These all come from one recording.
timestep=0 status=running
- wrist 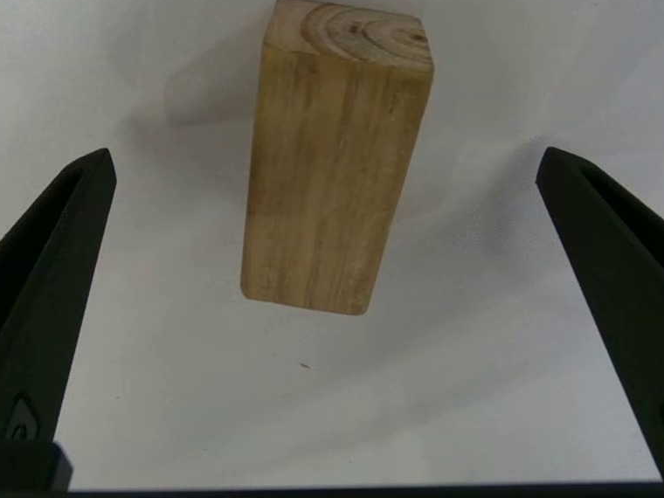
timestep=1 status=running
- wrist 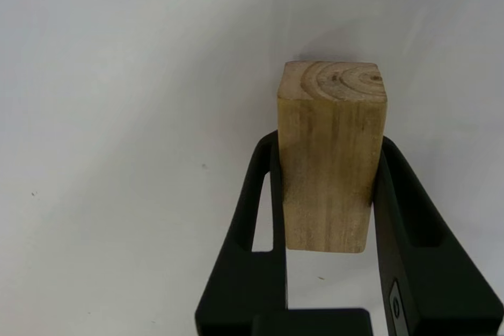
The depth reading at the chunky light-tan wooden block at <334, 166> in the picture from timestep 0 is 10.4 centimeters.
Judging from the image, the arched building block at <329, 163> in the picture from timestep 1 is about 6.5 centimeters long.
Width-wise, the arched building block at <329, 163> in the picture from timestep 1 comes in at 2.9 centimeters.
